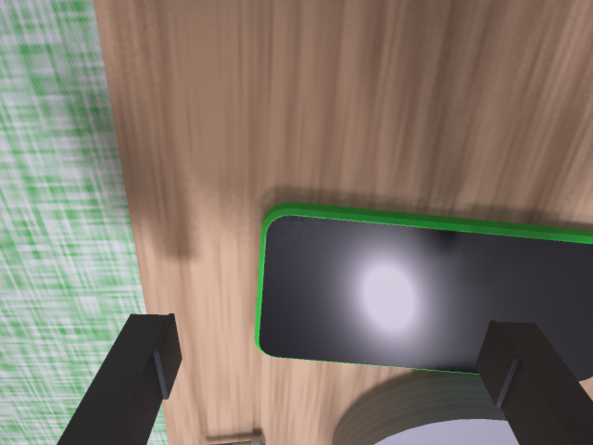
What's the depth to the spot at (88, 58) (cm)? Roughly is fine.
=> 12
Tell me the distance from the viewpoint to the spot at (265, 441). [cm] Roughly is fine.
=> 20
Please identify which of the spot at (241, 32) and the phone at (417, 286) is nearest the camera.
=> spot at (241, 32)
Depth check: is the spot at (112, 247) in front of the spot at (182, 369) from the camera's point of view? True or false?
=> true
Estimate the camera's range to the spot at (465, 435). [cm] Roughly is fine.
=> 16
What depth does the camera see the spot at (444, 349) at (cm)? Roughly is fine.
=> 16
